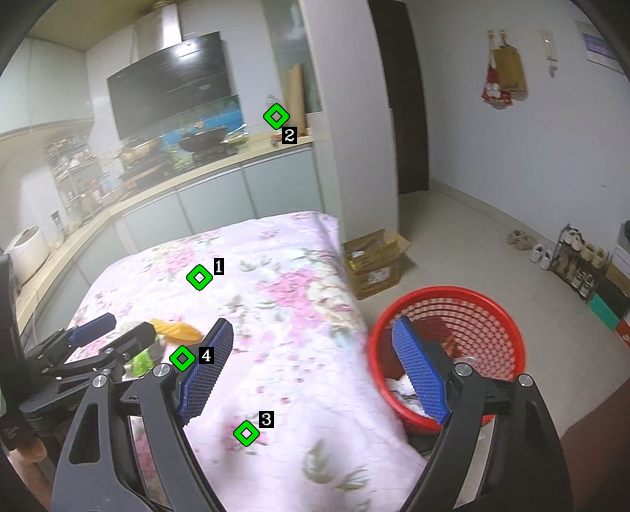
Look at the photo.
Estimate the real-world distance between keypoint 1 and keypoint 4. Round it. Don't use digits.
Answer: thirty-eight centimetres
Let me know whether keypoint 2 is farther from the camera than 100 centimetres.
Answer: yes
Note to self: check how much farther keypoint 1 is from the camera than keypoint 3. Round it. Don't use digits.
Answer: twenty-four centimetres
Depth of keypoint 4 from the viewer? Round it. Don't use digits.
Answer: eight centimetres
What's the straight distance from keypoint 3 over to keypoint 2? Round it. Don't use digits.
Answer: one hundred seventy centimetres
